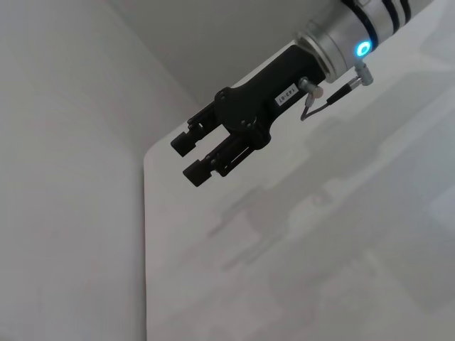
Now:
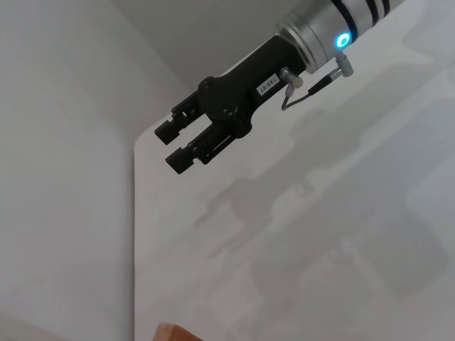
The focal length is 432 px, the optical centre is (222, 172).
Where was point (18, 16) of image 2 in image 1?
[29, 29]
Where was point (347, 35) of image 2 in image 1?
[367, 44]
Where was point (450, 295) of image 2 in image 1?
out of view
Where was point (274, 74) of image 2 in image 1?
[293, 84]
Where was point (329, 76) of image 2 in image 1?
[348, 85]
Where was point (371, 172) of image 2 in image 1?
[391, 183]
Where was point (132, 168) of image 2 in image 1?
[143, 180]
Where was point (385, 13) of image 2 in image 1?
[406, 21]
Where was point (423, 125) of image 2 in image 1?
[444, 134]
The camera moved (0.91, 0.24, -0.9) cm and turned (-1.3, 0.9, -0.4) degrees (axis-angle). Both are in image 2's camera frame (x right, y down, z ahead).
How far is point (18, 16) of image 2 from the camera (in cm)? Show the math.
In image 1: (29, 29)
Lens distortion: small
Corrected for the turn = (29, 29) rotated by (1.3, -0.9, 0.4) degrees = (20, 16)
Shift in x = 20 − 18 = 2 px, too small to triangulate
Estimated depth ≈ 63.7 cm
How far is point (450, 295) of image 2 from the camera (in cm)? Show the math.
In image 1: out of view, so can't triangulate
Estimated depth ≈ 33.7 cm
